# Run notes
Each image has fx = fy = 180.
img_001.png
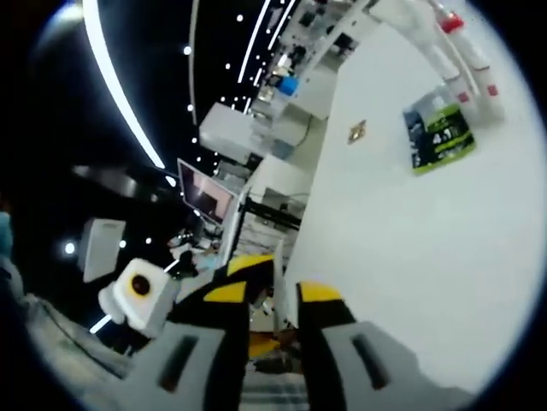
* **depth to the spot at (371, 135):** 0.34 m
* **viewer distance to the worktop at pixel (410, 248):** 0.17 m
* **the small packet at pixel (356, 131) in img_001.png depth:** 0.41 m
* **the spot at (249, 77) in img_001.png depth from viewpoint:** 4.61 m
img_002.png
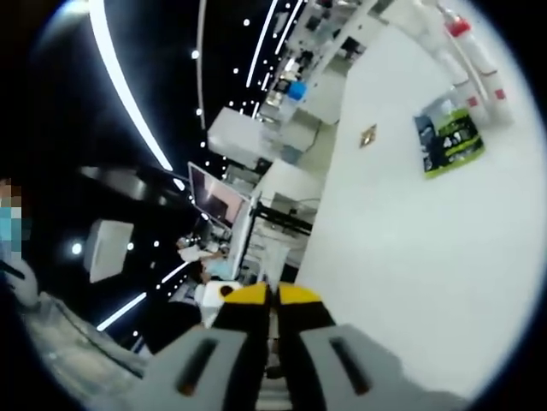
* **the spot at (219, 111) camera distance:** 4.52 m
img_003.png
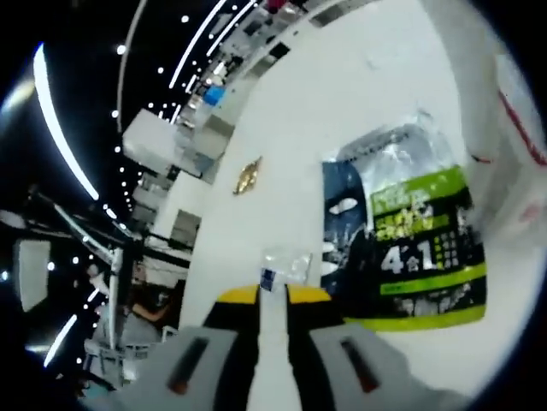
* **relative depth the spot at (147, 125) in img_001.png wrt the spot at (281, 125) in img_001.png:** -0.99 m
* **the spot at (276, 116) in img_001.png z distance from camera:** 3.11 m
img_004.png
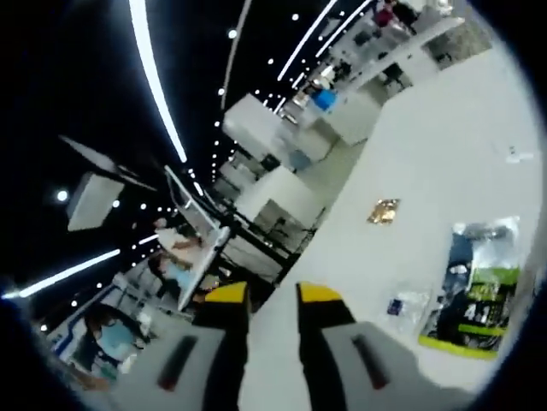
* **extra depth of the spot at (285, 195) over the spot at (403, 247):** 1.70 m
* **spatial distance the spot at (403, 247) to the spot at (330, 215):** 0.26 m
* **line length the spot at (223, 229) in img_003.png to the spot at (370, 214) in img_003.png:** 0.25 m
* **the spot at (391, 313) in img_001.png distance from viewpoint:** 0.16 m
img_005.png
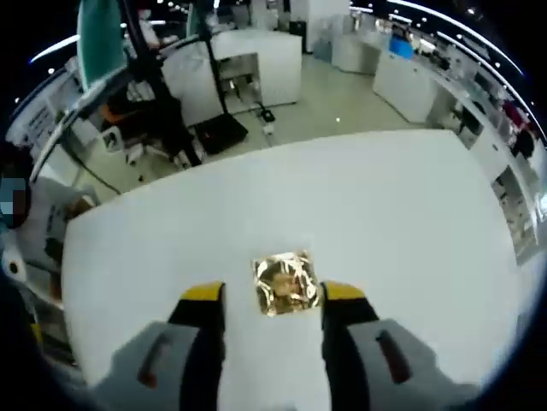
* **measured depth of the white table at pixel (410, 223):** 0.19 m
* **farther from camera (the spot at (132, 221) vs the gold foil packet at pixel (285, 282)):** the spot at (132, 221)
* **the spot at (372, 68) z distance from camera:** 2.07 m
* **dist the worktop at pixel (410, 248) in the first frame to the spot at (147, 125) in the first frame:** 3.53 m
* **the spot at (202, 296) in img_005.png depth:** 0.09 m
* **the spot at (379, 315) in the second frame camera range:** 0.18 m
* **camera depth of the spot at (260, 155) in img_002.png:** 4.36 m
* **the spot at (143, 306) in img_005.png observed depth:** 0.15 m
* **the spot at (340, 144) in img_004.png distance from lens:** 3.23 m
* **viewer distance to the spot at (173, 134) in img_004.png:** 2.68 m
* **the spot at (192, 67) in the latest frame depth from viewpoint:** 1.00 m
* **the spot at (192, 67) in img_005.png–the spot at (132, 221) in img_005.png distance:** 1.43 m
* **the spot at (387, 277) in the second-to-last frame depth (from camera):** 0.21 m
